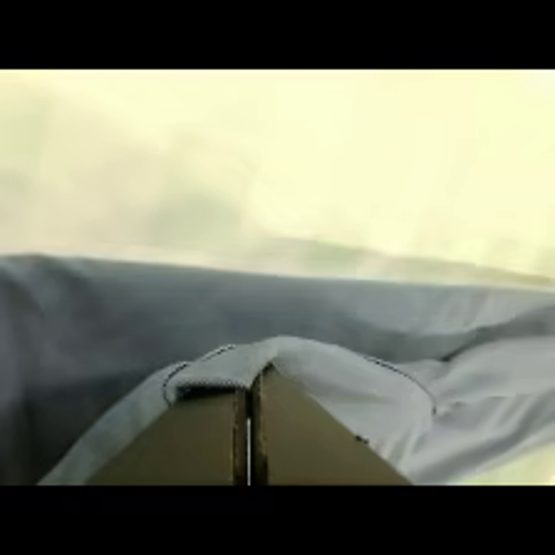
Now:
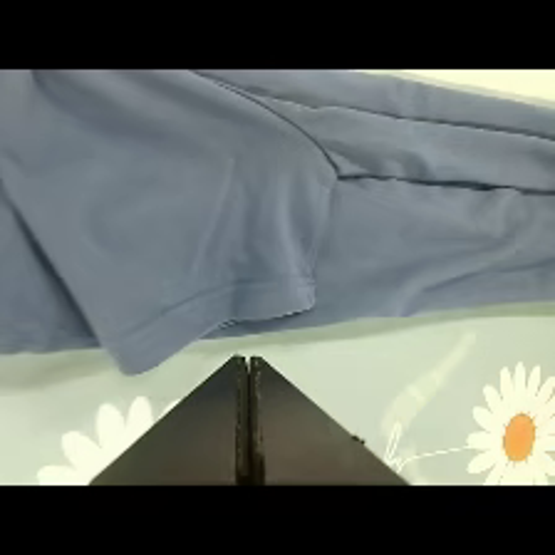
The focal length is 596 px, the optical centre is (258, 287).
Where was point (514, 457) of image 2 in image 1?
out of view
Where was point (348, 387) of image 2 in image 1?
out of view
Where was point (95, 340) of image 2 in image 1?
out of view
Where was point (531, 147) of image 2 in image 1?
out of view
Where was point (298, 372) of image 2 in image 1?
out of view
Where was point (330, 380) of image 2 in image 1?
out of view
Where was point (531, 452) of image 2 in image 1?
out of view
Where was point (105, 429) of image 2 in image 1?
out of view
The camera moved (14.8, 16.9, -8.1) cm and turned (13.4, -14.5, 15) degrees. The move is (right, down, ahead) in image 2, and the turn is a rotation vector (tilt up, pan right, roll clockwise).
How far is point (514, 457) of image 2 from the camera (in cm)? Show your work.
Match in image 1: out of view, so can't triangulate
Depth by eye ≈ 47.0 cm
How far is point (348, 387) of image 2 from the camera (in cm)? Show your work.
Match in image 1: out of view, so can't triangulate
Depth by eye ≈ 39.1 cm
